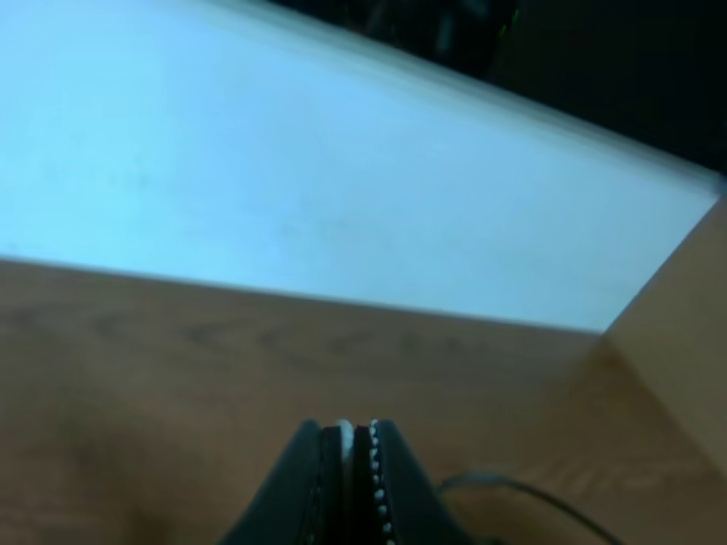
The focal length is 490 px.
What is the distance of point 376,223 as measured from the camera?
0.709 metres

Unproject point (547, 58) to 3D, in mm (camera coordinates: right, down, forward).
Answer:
(257, -300, 692)

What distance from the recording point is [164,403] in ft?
1.752

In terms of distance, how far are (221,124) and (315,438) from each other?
1.762ft

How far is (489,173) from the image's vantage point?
2.335ft

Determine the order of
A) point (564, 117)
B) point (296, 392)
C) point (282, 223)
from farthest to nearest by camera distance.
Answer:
1. point (564, 117)
2. point (282, 223)
3. point (296, 392)

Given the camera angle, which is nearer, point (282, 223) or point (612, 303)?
point (282, 223)

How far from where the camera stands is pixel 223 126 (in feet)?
1.837

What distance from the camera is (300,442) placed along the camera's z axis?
3.19 inches

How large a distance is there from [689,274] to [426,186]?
0.586 meters

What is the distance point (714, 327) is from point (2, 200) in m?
1.102

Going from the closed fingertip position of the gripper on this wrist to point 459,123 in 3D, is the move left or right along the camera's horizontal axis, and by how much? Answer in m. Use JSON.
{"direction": "right", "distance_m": 0.129}

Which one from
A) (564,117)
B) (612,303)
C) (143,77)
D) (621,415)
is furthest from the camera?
(612,303)

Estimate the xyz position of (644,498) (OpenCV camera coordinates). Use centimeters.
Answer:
(41.0, 33.1, 72.4)

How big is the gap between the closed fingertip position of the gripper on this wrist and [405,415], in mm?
595

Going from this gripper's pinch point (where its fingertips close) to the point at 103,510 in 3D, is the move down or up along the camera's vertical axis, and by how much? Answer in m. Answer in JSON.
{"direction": "down", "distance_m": 0.180}

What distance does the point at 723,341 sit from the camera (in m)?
0.870

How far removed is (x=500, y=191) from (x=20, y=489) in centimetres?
67.3

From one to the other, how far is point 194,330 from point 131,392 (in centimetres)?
12.4

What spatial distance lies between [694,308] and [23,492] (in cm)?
104.1

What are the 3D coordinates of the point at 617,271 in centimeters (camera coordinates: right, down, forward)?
(48.2, -0.1, 94.7)

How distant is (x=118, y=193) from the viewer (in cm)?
57.3

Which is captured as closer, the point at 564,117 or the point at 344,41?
the point at 344,41

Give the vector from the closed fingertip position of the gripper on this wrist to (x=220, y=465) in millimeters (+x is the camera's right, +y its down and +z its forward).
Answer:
(-146, 168, 411)

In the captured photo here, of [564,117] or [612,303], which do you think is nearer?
[564,117]

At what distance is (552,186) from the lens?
762 millimetres

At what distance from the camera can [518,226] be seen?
0.796 meters
